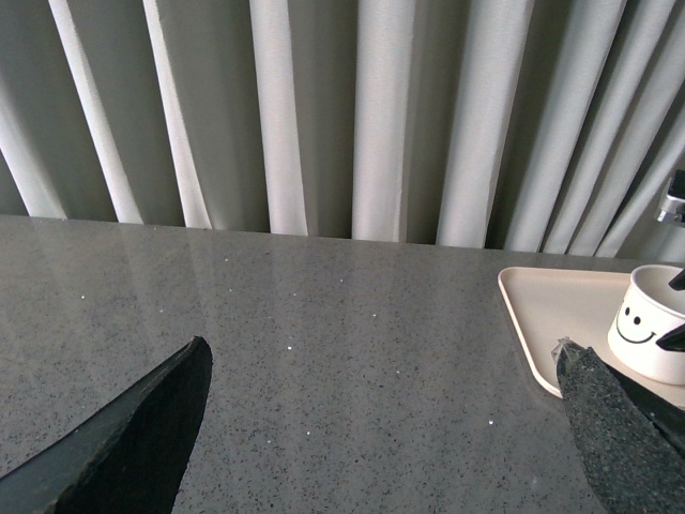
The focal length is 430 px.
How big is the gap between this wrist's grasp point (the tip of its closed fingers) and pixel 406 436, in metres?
0.294

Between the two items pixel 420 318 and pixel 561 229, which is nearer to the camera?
pixel 420 318

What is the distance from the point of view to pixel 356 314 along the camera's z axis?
1.659 feet

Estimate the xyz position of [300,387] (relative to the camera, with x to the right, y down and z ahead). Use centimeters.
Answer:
(-4.0, 11.8, 40.7)

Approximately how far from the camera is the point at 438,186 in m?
0.642

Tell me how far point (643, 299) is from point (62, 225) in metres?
0.808

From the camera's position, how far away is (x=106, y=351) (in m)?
0.446

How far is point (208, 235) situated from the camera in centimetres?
67.1

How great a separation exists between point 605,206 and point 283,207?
0.458 metres

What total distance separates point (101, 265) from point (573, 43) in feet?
2.167

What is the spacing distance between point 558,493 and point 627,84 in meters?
0.443

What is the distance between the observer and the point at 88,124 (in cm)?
66.2

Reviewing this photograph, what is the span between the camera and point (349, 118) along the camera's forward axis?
60.4 cm

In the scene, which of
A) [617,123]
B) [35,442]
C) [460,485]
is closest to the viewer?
[460,485]

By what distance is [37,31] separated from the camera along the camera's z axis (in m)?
0.588

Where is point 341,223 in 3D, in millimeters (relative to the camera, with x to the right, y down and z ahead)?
(0, -66, 703)

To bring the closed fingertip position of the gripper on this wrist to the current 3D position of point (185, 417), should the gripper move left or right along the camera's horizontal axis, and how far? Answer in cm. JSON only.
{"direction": "left", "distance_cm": 4.1}

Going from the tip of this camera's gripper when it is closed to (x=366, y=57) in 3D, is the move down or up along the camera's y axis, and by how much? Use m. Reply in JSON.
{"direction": "up", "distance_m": 0.274}

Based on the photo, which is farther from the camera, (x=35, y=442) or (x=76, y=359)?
(x=76, y=359)

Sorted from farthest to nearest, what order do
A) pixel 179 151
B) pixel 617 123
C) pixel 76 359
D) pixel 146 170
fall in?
pixel 146 170 → pixel 179 151 → pixel 617 123 → pixel 76 359

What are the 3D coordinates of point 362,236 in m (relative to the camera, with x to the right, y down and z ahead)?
(0.032, -0.043, 0.674)

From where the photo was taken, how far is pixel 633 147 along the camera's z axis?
529 mm

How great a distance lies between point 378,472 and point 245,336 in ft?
0.682

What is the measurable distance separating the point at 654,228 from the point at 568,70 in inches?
11.57

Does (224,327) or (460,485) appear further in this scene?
(224,327)

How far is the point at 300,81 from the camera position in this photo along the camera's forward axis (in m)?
0.540

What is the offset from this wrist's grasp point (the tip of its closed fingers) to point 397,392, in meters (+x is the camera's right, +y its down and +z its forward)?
(0.044, 0.101, 0.303)
